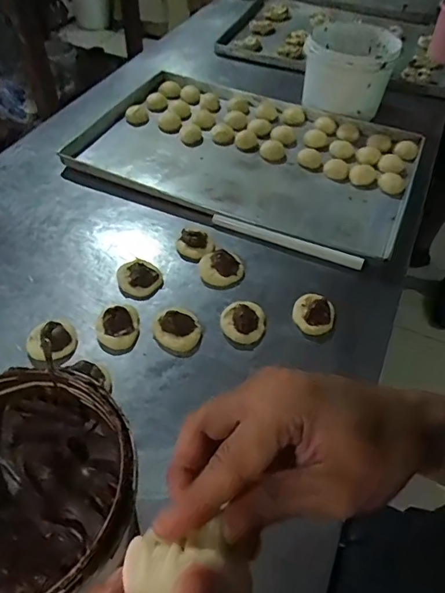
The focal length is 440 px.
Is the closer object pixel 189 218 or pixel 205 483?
pixel 205 483

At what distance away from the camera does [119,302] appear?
72.8 centimetres

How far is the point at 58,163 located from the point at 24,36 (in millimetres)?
1307

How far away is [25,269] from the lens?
2.477ft

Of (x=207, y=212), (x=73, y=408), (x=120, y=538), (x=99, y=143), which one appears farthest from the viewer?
(x=99, y=143)

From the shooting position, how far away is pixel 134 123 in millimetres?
1059

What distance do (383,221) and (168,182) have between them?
446mm

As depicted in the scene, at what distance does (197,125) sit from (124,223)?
34.9cm

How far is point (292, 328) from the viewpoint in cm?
69.6

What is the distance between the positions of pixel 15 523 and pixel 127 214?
576 millimetres

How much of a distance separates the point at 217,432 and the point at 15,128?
2500 millimetres

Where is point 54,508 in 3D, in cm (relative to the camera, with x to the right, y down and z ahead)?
(-17.4, 21.9, 45.1)

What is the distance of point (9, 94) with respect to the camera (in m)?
2.094

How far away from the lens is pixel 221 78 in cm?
136.5

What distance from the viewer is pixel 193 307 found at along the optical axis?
2.371 ft

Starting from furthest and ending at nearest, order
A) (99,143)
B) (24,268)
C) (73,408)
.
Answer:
(99,143), (24,268), (73,408)

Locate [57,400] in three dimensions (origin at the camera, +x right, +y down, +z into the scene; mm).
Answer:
(-183, 115, 483)

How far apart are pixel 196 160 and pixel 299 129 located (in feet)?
0.877

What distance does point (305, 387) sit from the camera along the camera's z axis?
205mm

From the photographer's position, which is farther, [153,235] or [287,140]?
[287,140]

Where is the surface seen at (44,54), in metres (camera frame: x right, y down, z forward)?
(-0.809, -1.104, 1.983)

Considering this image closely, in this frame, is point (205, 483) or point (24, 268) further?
point (24, 268)

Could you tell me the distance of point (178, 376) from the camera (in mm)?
643
